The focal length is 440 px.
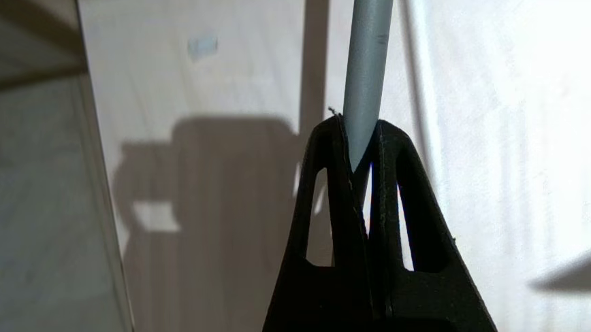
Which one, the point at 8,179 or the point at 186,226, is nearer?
the point at 186,226

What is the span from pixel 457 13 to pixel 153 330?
190 millimetres

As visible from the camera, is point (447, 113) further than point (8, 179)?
No

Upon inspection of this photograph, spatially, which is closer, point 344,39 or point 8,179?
point 344,39

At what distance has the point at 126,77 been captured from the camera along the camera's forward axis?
0.187 metres

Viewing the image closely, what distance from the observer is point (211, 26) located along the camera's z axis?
0.187 meters

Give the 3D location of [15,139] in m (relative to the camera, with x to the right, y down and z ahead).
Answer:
(-0.512, -0.049, 0.836)

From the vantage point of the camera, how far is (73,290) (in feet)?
2.846

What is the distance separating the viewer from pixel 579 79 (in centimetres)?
19.2

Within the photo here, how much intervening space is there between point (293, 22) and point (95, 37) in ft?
0.269

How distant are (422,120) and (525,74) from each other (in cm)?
5.2

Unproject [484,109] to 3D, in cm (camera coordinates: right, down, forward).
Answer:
(8.4, -2.5, 19.1)

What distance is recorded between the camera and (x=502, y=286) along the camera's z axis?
19.6 cm

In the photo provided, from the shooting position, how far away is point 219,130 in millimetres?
190

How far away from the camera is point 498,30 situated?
7.46 inches

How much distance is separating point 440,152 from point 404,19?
0.198ft

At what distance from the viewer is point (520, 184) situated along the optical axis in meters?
0.194

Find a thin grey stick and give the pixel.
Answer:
(370, 26)
